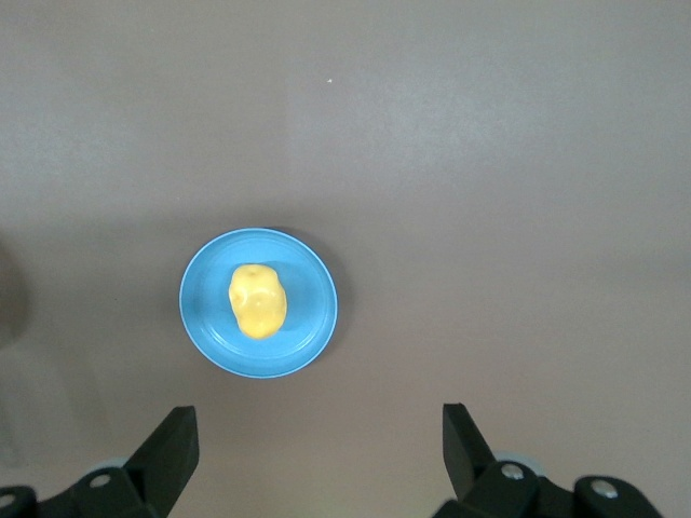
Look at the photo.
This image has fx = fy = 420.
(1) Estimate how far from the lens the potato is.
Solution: About 49.2 cm from the camera.
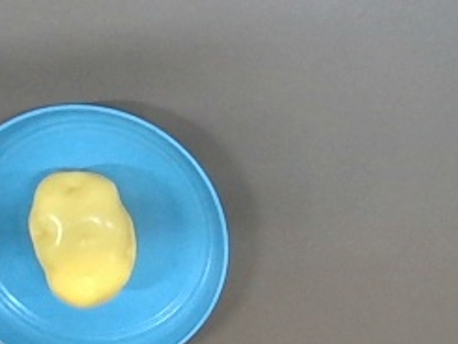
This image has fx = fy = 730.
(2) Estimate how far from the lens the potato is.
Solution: About 46.4 cm from the camera.
